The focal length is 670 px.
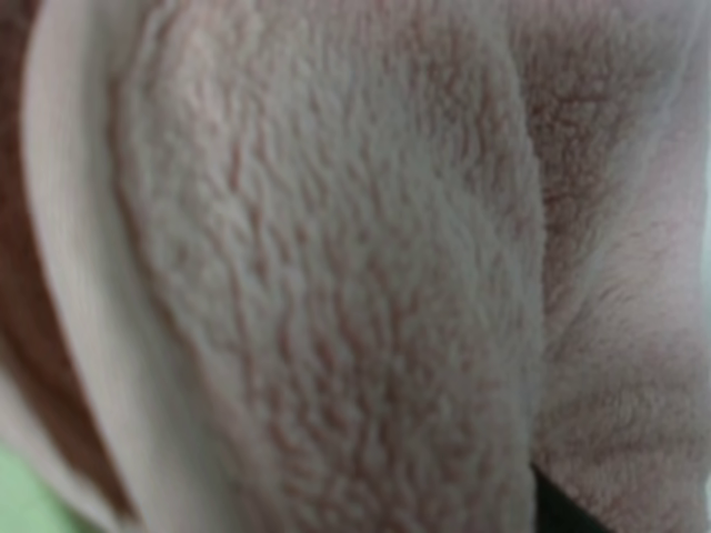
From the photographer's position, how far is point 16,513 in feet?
0.614

